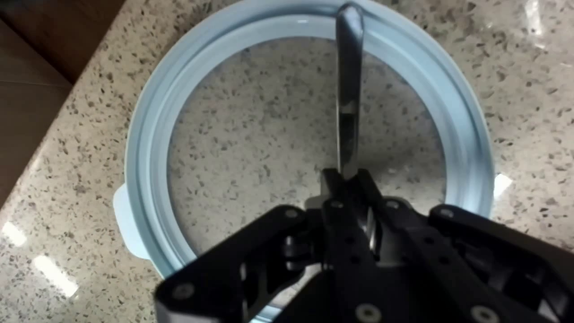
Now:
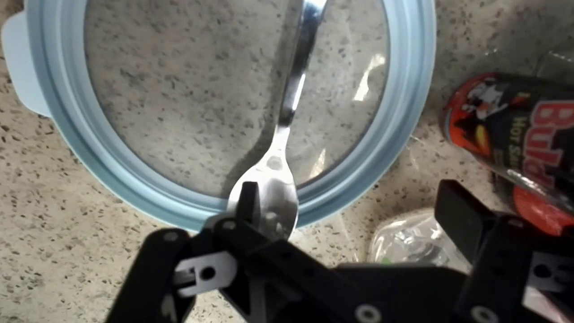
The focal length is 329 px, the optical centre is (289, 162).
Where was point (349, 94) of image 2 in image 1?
hidden
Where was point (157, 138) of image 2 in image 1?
hidden
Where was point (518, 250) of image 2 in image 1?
on the gripper
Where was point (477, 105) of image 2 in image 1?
out of view
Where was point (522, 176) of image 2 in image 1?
out of view
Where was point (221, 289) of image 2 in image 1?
on the gripper
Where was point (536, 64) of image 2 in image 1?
out of view
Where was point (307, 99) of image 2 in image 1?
hidden
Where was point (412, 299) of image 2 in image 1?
on the gripper
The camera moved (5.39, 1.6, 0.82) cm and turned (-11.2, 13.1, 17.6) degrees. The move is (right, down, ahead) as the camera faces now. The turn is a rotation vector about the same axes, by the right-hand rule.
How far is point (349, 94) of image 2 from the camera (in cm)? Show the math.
Match in image 1: hidden, so can't triangulate
Depth ≈ 18.2 cm
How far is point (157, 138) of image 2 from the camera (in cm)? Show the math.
Match in image 1: hidden, so can't triangulate
Depth ≈ 18.0 cm
